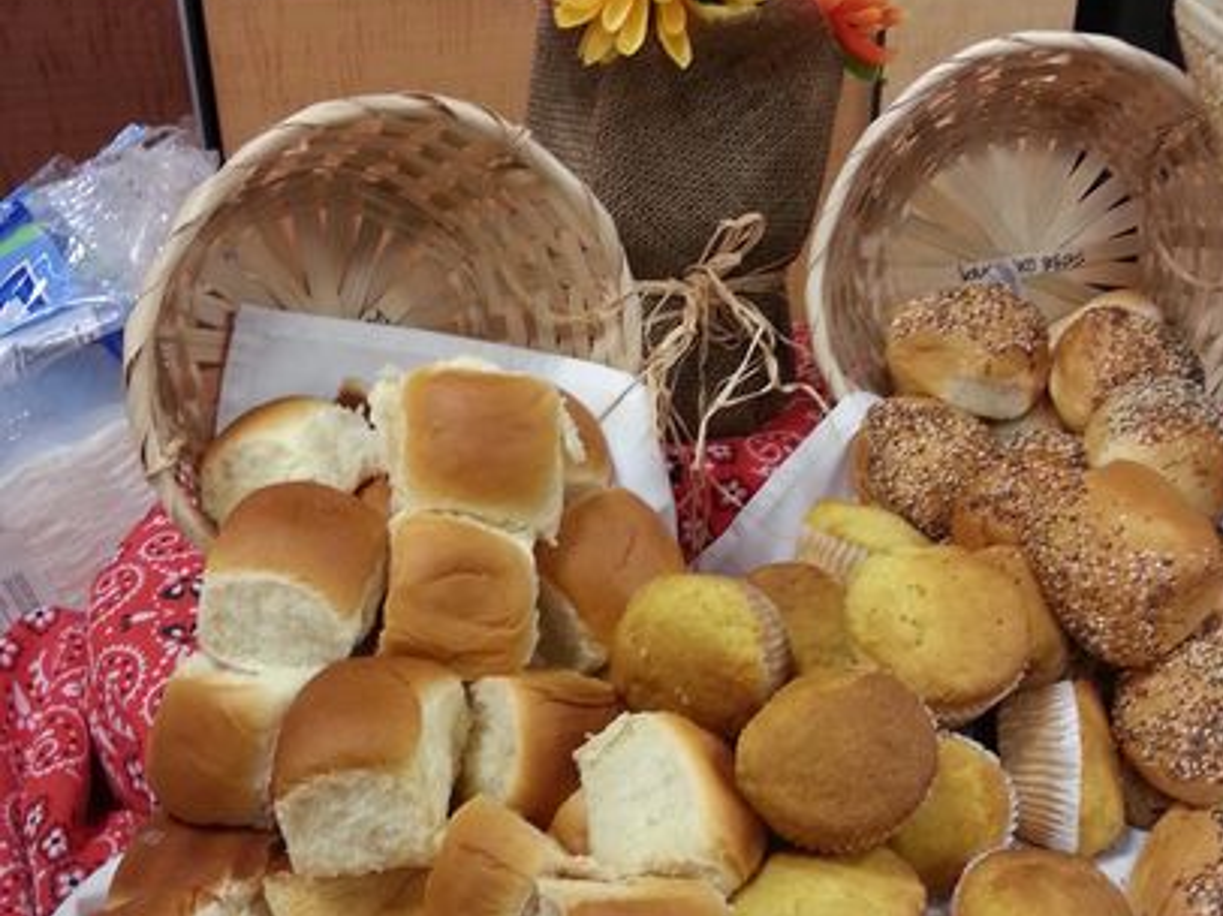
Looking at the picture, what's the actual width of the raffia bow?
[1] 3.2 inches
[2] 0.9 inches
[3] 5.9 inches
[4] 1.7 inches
[1]
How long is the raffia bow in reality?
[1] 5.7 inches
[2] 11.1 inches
[1]
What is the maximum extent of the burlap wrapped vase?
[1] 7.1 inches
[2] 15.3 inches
[1]
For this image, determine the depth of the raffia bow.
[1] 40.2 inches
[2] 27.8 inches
[1]
